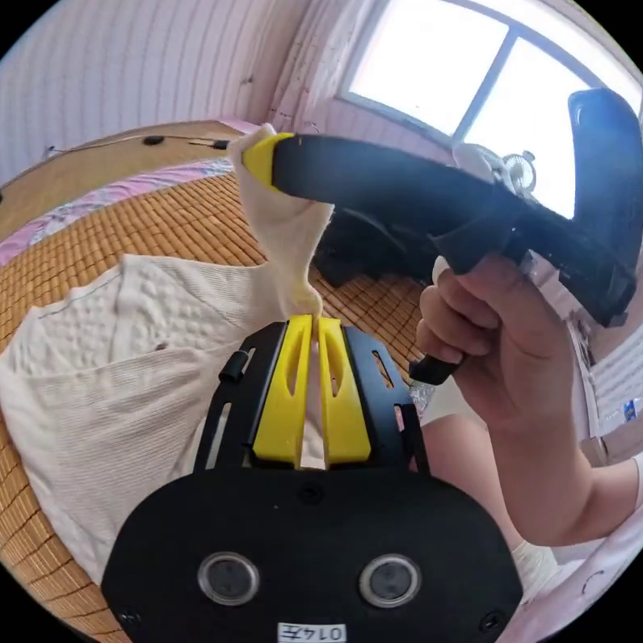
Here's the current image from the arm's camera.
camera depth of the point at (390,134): 125.0 centimetres.
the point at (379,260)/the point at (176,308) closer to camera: The point at (176,308).
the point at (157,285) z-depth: 35.9 centimetres.
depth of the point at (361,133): 132.5 centimetres.
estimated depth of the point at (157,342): 30.5 centimetres.
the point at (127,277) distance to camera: 33.9 centimetres.
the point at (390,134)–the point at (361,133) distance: 22.0 centimetres.
